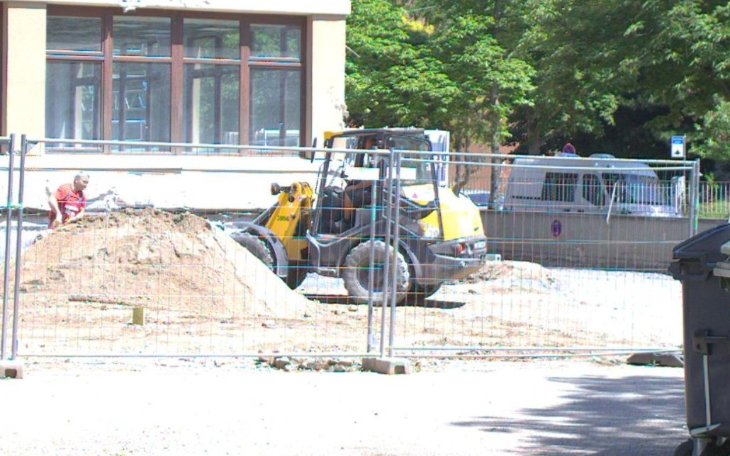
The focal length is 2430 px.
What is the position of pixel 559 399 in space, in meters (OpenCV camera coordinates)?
(1.53, 1.35, 19.27)

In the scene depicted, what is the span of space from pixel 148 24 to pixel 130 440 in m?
29.6

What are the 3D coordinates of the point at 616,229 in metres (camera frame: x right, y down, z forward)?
(5.38, 0.03, 52.27)

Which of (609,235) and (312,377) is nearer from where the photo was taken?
(312,377)

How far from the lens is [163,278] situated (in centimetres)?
3114

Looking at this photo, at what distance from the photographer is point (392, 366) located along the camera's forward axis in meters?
21.9

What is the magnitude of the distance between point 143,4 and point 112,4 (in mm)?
542

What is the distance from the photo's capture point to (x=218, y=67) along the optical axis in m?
48.5

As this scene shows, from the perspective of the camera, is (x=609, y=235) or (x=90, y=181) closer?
(x=90, y=181)

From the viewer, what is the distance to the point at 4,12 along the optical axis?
4247 cm

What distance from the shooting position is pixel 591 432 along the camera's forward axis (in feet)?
54.0

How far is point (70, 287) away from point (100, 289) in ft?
1.53

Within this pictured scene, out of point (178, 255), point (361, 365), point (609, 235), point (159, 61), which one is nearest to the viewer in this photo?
point (361, 365)

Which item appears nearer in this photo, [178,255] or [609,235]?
[178,255]

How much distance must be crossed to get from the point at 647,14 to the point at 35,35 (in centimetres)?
1729

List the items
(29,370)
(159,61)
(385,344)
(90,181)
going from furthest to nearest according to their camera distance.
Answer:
(159,61), (90,181), (385,344), (29,370)

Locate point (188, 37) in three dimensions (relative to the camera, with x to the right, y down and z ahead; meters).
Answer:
(-3.57, -3.81, 48.83)

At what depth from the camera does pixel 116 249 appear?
31.5 m

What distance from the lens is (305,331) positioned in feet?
87.9

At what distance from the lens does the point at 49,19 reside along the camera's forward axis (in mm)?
40764

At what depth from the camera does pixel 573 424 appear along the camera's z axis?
56.0 feet

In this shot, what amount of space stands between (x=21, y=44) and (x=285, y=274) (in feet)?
35.8

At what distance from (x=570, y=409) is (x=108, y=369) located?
462 cm
